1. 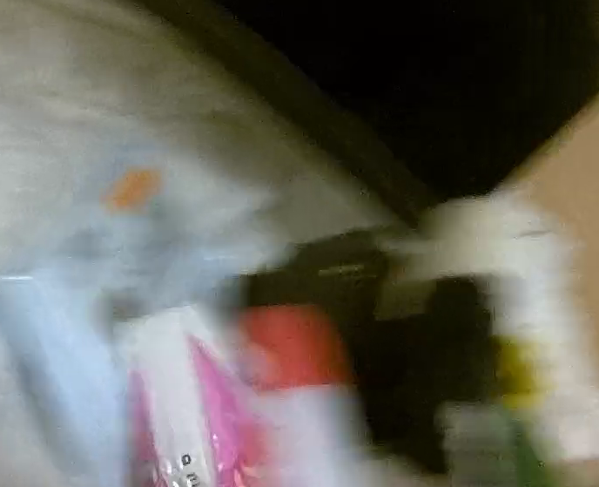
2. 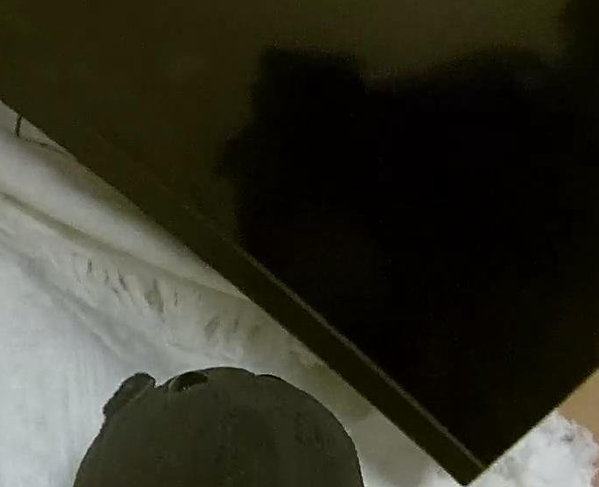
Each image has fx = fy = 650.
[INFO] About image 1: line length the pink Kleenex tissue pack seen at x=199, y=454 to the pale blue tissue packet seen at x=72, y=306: 56mm.
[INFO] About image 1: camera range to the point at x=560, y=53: 263mm.
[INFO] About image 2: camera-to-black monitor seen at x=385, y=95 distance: 289mm.
